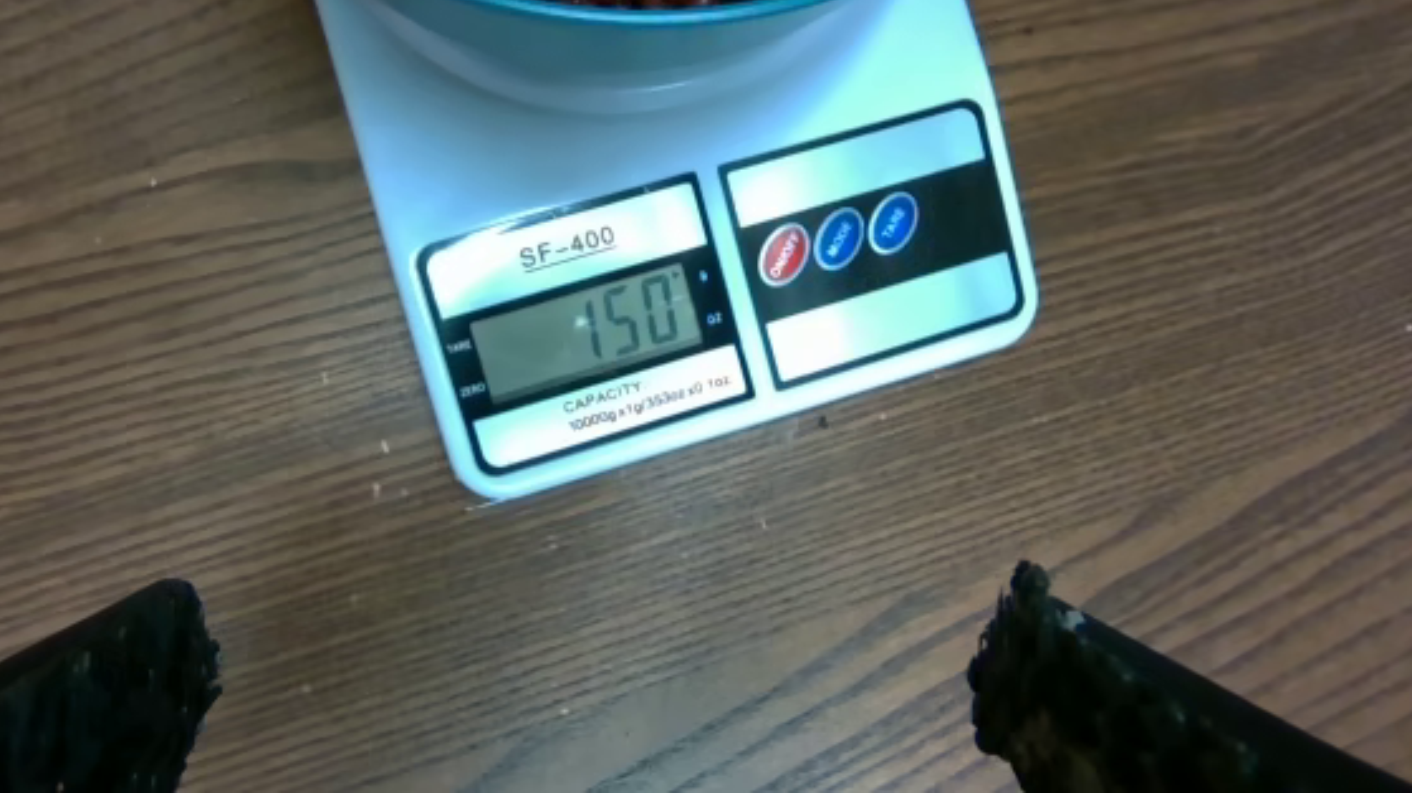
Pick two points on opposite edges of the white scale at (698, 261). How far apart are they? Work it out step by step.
Physical size ≈ 15.1 cm
Edges: (384, 234), (982, 64)
Size in pixels = √((982 - 384)² + (234 - 64)²) = 622 px
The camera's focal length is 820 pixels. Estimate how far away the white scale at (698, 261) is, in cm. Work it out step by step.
Distance from the camera = focal length × physical size / size in pixels = 820 × 15.1 / 622 = 19.9 cm
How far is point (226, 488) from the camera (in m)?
0.202
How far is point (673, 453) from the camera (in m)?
0.212
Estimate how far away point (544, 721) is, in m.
0.206
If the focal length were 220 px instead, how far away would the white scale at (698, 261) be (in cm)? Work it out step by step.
Distance from the camera = focal length × physical size / size in pixels = 220 × 15.1 / 622 = 5.3 cm
